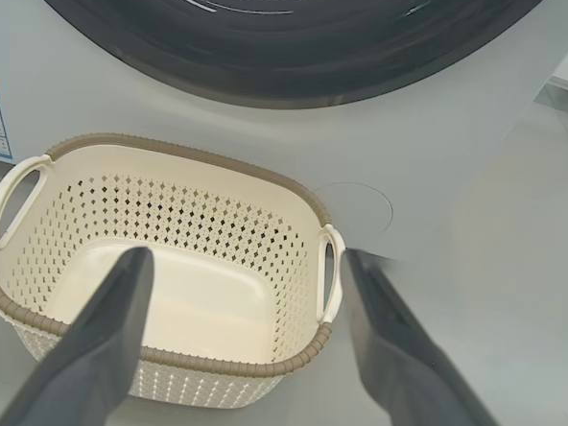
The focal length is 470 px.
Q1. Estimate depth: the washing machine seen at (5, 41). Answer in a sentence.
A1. Seen from the camera, the washing machine seen at (5, 41) lies at a depth of 44.6 centimetres.

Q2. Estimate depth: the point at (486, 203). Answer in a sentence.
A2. Seen from the camera, the point at (486, 203) lies at a depth of 85.8 centimetres.

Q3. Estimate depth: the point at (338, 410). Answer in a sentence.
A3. Seen from the camera, the point at (338, 410) lies at a depth of 51.3 centimetres.

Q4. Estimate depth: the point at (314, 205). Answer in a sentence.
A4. Seen from the camera, the point at (314, 205) lies at a depth of 49.5 centimetres.

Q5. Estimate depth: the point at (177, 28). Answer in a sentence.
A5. Seen from the camera, the point at (177, 28) lies at a depth of 38.9 centimetres.

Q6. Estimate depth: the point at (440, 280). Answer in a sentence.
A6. Seen from the camera, the point at (440, 280) lies at a depth of 69.4 centimetres.

